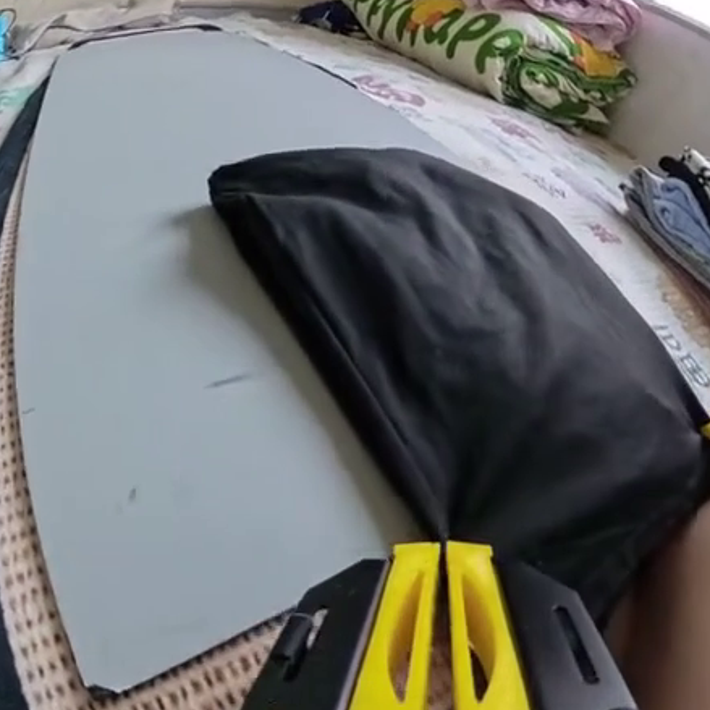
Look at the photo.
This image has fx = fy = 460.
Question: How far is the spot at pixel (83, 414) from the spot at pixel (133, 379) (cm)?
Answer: Approximately 3.5 cm.

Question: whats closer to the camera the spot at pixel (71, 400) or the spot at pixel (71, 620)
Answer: I'd say the spot at pixel (71, 620).

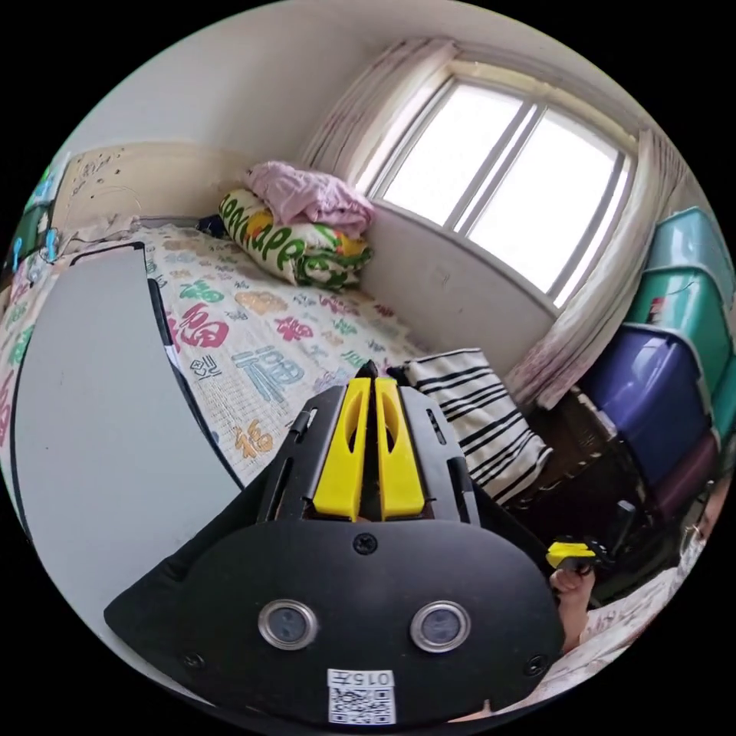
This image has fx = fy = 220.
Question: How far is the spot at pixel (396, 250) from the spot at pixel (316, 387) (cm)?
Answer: Approximately 121.8 cm.

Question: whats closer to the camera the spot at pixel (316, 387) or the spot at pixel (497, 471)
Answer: I'd say the spot at pixel (497, 471).

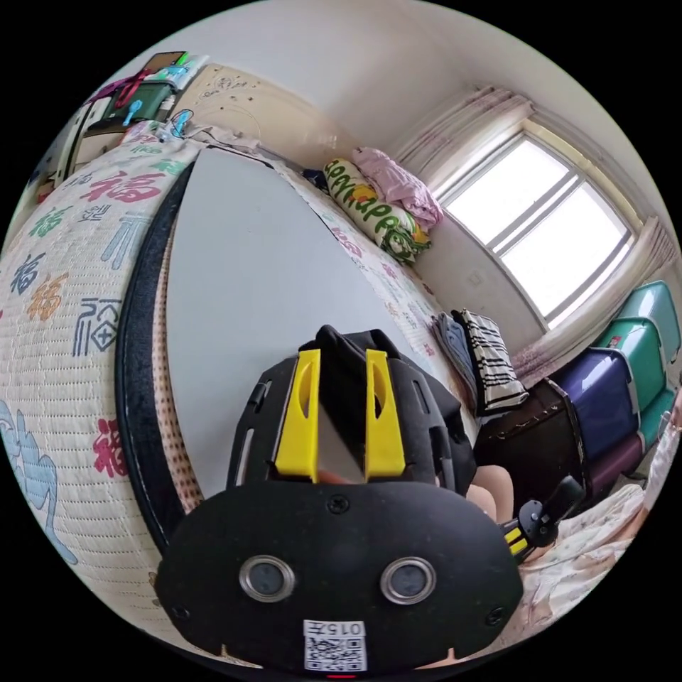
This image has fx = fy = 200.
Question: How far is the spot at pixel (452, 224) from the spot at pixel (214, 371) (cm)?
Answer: Approximately 212.3 cm.

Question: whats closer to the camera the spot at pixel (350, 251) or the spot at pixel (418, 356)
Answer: I'd say the spot at pixel (418, 356).

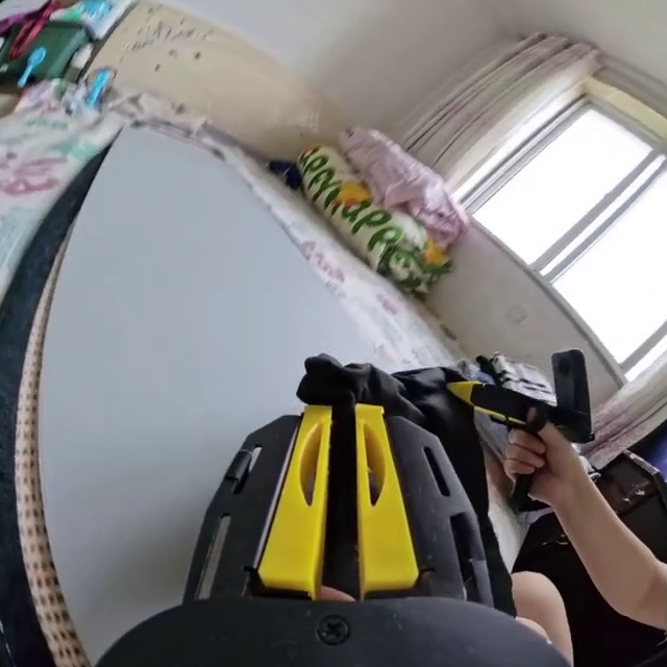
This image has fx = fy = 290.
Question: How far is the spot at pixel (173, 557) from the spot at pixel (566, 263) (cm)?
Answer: Approximately 237.4 cm.

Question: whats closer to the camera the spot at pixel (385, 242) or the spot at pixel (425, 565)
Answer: I'd say the spot at pixel (425, 565).

